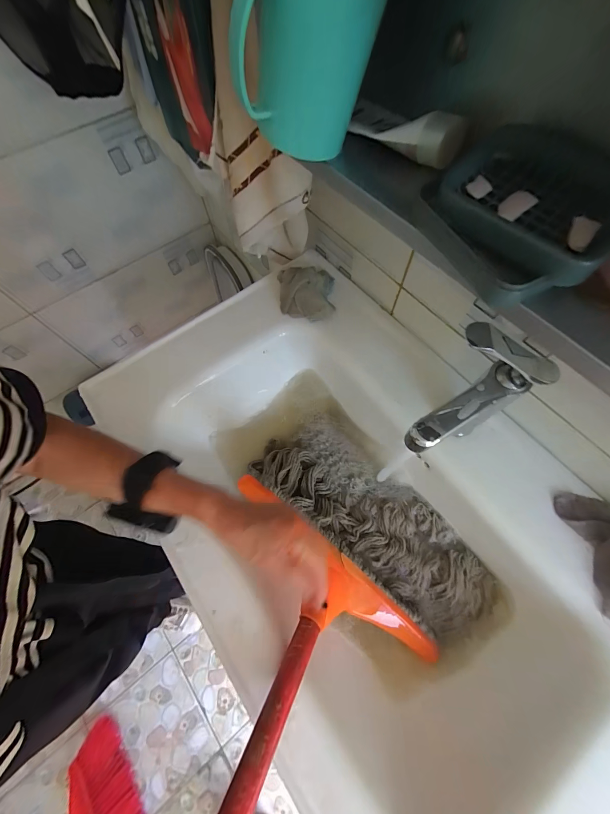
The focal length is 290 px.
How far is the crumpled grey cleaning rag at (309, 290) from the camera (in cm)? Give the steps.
Opposite edges: (278, 282), (334, 282)
Physical size ≈ 9.4 cm
Size in pixels = 334 − 278 = 56 px
Distance from the camera = focal length × physical size ÷ size in pixels = 290 × 9.4 ÷ 56 = 48.7 cm
